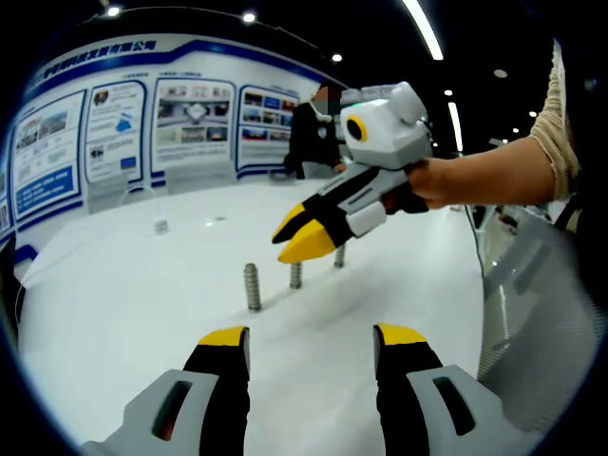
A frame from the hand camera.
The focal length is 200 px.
- nearer to lens (point (302, 391) / point (411, 161)): Point (302, 391).
- point (389, 170) depth: 168 mm.
- distance point (458, 114) to point (172, 314): 5092 mm.
